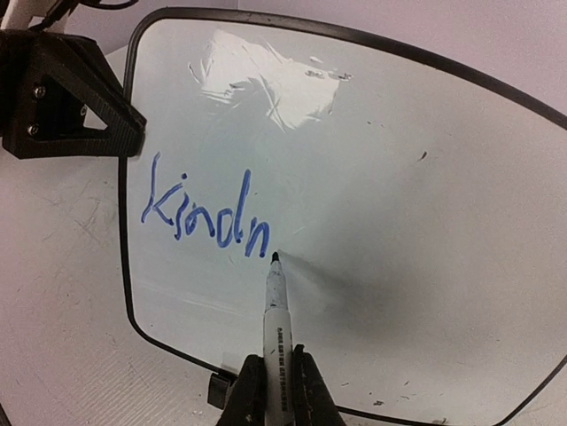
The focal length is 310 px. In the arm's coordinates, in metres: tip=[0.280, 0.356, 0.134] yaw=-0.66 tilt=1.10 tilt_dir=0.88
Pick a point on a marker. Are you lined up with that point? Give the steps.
Marker: at (278, 348)
Spot straight below the gripper: (283, 368)
Gap right in the picture ≈ -0.001 m
Gap up in the picture ≈ 0.005 m
Picture right, in the arm's axes = (cos(yaw), sin(yaw)) = (cos(-0.66), sin(-0.66)) = (0.790, -0.613)
Picture up, in the arm's axes = (-sin(yaw), cos(yaw)) = (0.613, 0.790)
Move = gap right × picture right + gap up × picture up = -0.001 × (0.790, -0.613) + 0.005 × (0.613, 0.790) = (0.002, 0.005) m
Goal = tip + move = (0.280, 0.356) + (0.002, 0.005) = (0.282, 0.361) m
Length of the move = √(0.002² + 0.005²) = 0.005 m
Lined up (within 0.02 m)? 0.005 < 0.02, so yes
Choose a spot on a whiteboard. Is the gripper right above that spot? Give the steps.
Whiteboard: at (402, 177)
Spot straight below the gripper: (283, 368)
Gap right in the picture ≈ 0.047 m
Gap up in the picture ≈ 0.065 m
Picture right, in the arm's axes = (cos(yaw), sin(yaw)) = (cos(-0.66), sin(-0.66)) = (0.790, -0.613)
Picture up, in the arm's axes = (-sin(yaw), cos(yaw)) = (0.613, 0.790)
Move = gap right × picture right + gap up × picture up = 0.047 × (0.790, -0.613) + 0.065 × (0.613, 0.790) = (0.077, 0.023) m
Goal = tip + move = (0.280, 0.356) + (0.077, 0.023) = (0.357, 0.379) m
Length of the move = √(0.077² + 0.023²) = 0.080 m
Lined up (within 0.02 m)? 0.080 ≥ 0.02, so no
